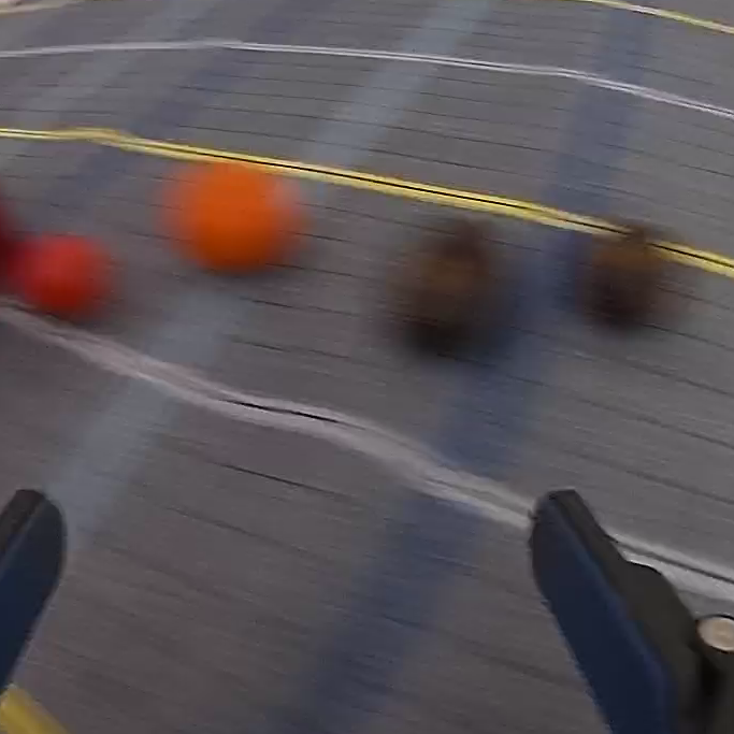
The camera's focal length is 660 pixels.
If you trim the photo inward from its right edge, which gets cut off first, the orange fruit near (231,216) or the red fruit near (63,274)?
The orange fruit.

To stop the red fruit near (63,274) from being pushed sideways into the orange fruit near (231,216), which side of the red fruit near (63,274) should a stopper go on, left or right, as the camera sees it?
Right.

